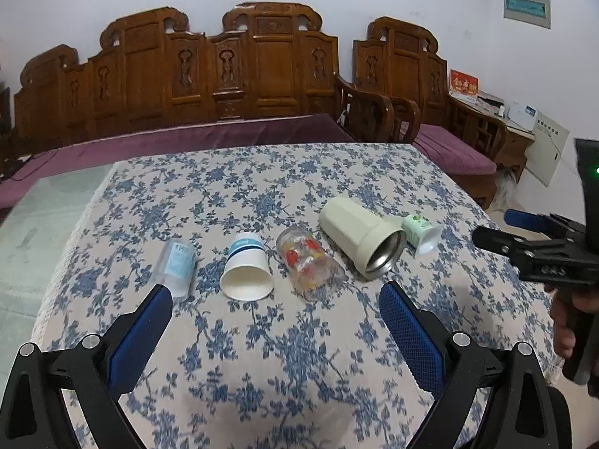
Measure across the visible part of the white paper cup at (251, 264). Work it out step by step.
Real span ≈ 5.9 cm
Endpoints: (223, 272), (267, 261)
Span in the image = √((267 - 223)² + (272 - 261)²) = 45 px
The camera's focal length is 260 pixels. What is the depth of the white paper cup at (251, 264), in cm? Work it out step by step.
Depth = focal length × real span / span in the image = 260 × 5.9 / 45 = 34.1 cm
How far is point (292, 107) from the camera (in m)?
1.32
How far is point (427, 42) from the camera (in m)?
1.21
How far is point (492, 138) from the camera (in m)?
1.05
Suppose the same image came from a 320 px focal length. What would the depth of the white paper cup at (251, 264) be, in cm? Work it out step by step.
Depth = focal length × real span / span in the image = 320 × 5.9 / 45 = 42.0 cm
